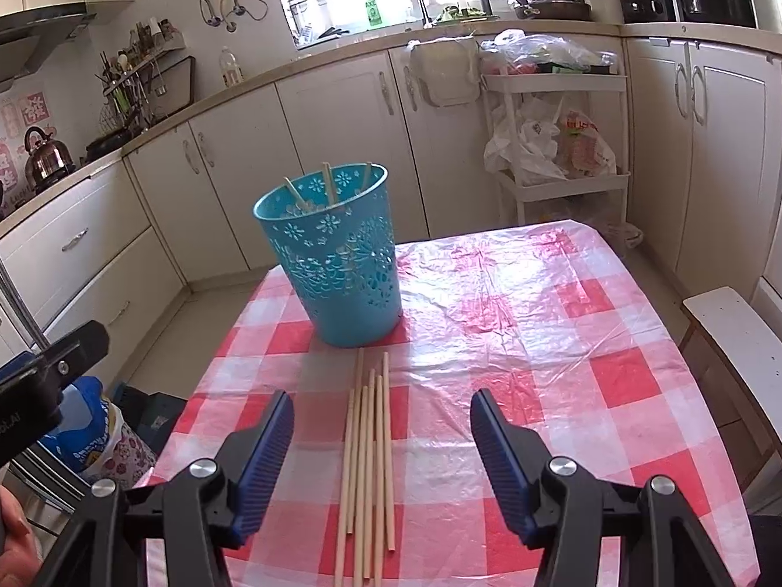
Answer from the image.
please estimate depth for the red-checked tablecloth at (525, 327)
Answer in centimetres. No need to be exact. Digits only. 33
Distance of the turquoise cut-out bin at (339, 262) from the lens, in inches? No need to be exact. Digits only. 12
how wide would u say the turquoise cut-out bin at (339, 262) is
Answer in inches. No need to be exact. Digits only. 4
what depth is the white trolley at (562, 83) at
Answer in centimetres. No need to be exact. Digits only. 62
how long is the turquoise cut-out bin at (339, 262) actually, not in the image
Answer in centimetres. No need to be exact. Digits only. 19
